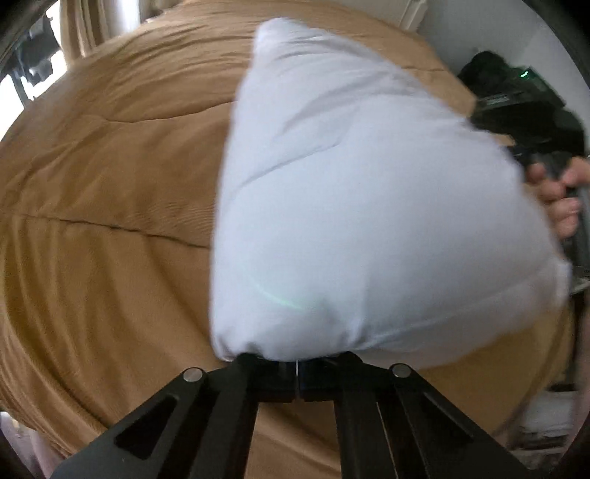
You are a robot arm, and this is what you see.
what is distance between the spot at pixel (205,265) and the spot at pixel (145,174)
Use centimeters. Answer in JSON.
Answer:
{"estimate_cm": 11.9}
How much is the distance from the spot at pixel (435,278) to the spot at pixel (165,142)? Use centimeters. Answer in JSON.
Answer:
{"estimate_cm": 26.6}
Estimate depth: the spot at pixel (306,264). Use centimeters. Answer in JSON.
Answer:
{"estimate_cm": 8.6}
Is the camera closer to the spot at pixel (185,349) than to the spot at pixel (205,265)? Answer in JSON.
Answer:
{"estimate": true}
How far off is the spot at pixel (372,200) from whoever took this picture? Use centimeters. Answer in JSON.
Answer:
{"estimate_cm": 8.1}
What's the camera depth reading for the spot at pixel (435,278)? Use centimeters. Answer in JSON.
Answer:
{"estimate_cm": 7.5}
